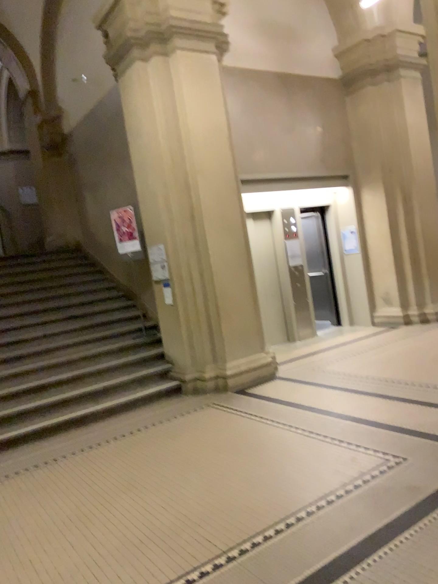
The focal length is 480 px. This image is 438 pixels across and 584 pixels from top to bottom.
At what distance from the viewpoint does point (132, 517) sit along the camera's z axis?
2996mm

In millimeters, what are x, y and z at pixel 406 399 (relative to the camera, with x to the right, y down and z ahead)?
(1715, 1036, 4414)

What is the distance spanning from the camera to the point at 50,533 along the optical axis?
296cm

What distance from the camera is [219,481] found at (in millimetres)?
3303

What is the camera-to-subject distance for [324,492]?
2.93 metres

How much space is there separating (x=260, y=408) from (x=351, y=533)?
7.67 feet

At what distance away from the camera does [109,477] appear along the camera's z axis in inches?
145

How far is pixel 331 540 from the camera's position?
8.05ft

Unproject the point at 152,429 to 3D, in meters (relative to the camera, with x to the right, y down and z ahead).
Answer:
(-0.62, 1.37, 4.63)

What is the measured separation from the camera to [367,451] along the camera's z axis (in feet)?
11.2

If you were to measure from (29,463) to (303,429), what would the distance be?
239 centimetres

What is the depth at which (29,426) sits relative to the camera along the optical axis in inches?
188

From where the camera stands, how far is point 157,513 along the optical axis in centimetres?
300

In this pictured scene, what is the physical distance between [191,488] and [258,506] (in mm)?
559

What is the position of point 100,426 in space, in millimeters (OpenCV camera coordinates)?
(-1188, 1425, 4895)
